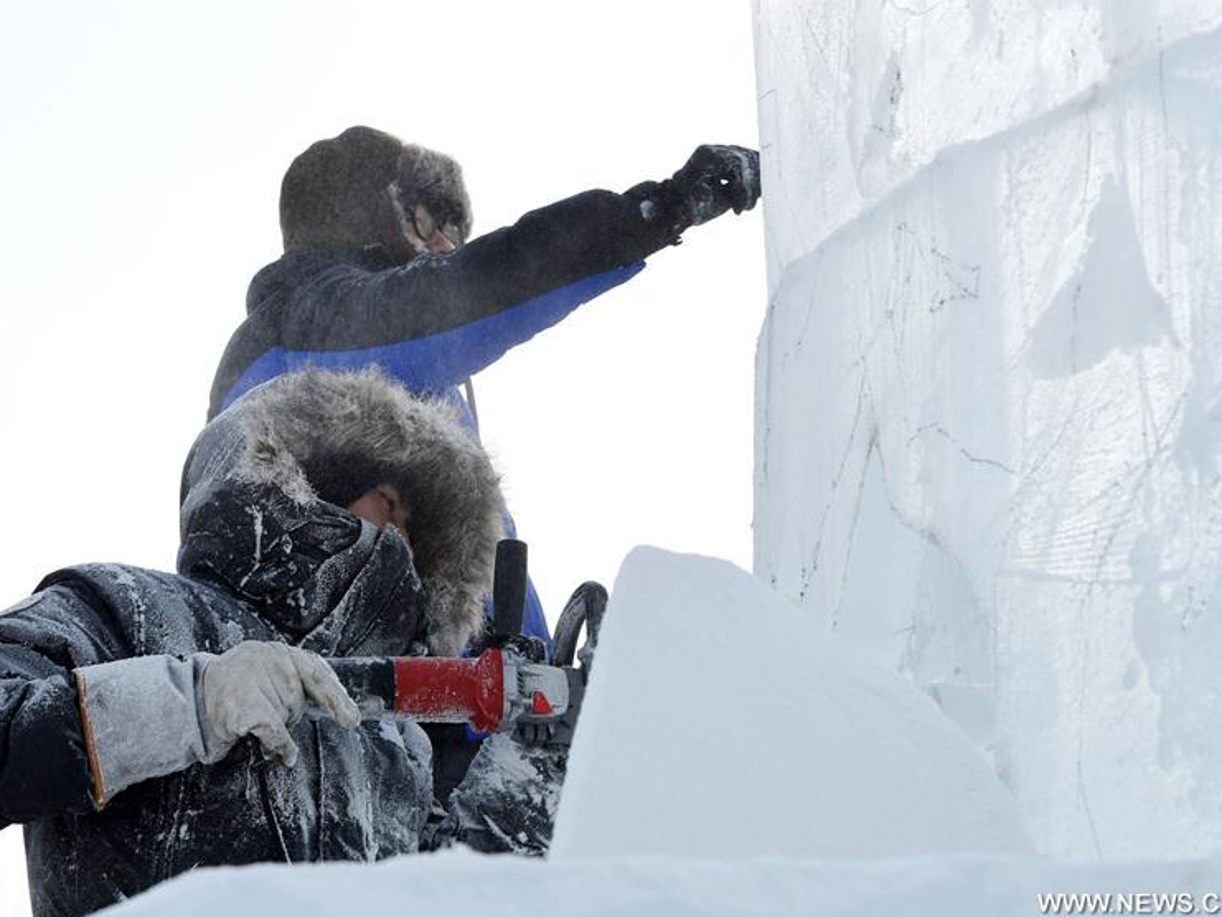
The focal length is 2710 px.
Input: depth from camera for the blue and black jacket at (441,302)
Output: It's 12.3 ft away.
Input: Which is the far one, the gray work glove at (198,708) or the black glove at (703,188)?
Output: Probably the black glove.
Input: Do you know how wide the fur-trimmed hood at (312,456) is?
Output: Around 1.1 ft across.
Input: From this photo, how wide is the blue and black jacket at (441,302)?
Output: Just about 1.8 ft.
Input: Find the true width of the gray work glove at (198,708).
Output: Approximately 0.4 ft.
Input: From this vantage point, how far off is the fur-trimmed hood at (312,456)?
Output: 11.2 ft from the camera.
